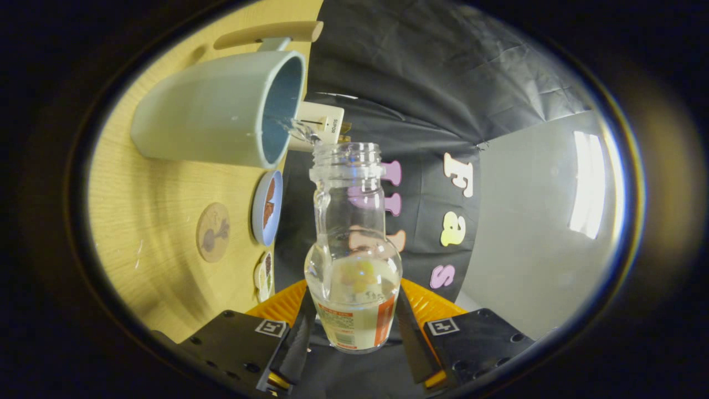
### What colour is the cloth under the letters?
Black.

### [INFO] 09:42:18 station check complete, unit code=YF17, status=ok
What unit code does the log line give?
The unit code in the log line is YF17.

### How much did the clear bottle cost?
I can't tell the bottle's price from the photo.

### Looking at this photo, what's the depth of the spot at <321, 124>?
356 millimeters

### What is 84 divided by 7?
84 divided by 7 is 12.

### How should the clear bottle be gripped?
Gently but firmly, without squeezing it.

